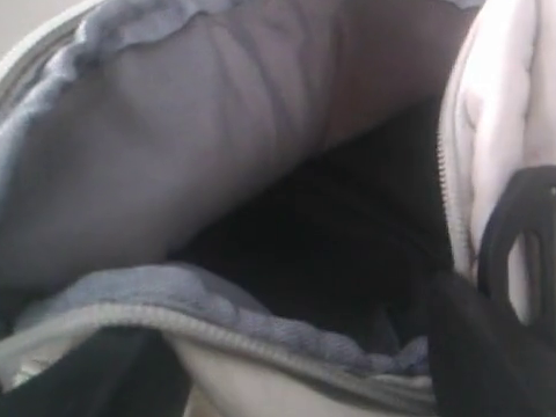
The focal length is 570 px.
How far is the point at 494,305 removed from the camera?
0.334ft

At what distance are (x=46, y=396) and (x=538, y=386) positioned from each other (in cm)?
6.3

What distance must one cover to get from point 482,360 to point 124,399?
0.053 metres

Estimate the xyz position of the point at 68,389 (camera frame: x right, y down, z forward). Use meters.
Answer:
(-0.026, 0.023, 0.077)

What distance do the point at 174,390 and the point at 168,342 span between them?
0.040 feet

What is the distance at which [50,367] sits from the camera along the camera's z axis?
0.273ft

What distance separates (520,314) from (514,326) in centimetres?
2.7

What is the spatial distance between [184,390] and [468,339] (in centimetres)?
5.4

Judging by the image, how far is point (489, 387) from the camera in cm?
8.7

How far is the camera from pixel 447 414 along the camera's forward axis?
10.7 centimetres

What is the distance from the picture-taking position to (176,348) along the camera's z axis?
10.2 centimetres

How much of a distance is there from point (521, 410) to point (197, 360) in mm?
52

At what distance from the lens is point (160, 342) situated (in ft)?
0.317

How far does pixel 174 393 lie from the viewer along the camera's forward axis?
0.107m

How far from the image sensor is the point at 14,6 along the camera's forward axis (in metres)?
0.289

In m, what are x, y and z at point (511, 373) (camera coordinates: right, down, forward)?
(0.032, 0.023, 0.080)

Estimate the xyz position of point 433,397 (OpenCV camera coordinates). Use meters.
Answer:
(0.032, 0.038, 0.118)

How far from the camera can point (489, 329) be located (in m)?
0.092
